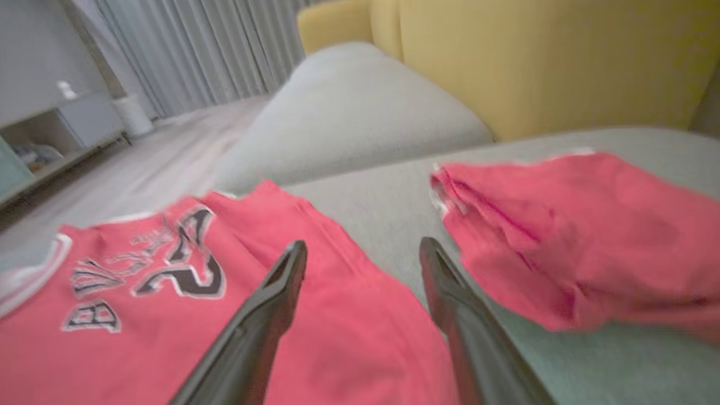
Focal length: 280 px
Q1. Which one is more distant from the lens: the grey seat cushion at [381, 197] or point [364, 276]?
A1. grey seat cushion at [381, 197]

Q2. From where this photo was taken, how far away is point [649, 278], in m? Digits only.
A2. 0.115

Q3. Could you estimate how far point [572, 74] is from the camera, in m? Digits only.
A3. 0.409

